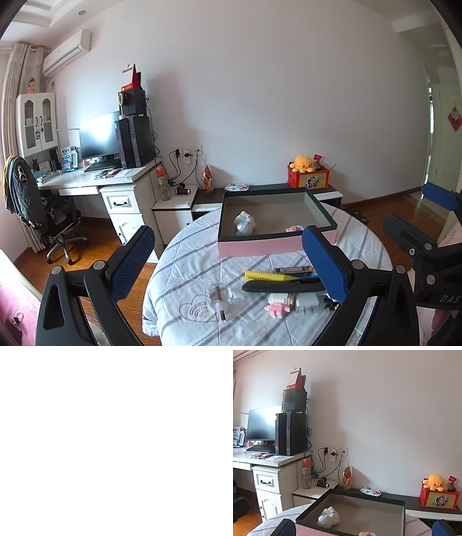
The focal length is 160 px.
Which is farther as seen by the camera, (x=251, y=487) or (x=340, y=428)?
(x=251, y=487)

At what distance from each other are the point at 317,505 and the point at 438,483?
41.93 inches

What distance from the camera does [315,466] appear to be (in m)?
1.631

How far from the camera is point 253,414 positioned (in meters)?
1.647

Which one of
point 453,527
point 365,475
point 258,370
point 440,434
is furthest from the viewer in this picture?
point 258,370

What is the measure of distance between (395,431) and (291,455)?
92.8 cm

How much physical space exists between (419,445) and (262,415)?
5.311 feet

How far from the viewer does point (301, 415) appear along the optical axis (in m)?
1.446

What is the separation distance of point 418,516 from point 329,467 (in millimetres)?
941

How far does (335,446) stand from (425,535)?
126.3 cm

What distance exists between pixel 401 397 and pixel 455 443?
64.4cm

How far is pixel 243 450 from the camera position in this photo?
1.626 m

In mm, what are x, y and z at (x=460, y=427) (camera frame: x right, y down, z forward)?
(1017, -194, 1236)

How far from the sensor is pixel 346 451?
154.8 cm

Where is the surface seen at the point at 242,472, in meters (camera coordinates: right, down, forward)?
(-1.561, 0.357, 2.022)

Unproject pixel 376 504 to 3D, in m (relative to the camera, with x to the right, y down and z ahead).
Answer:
(0.102, 0.212, 0.535)

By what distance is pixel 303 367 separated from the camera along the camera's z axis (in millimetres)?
1622

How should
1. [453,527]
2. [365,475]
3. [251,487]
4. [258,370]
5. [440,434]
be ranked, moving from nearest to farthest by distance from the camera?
[453,527]
[440,434]
[365,475]
[258,370]
[251,487]

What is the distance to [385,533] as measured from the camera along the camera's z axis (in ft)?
1.325

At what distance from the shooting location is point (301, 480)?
1.392m

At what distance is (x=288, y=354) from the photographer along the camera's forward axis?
5.489 ft

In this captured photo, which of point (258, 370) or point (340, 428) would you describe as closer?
point (340, 428)

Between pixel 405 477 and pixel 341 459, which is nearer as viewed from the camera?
pixel 405 477
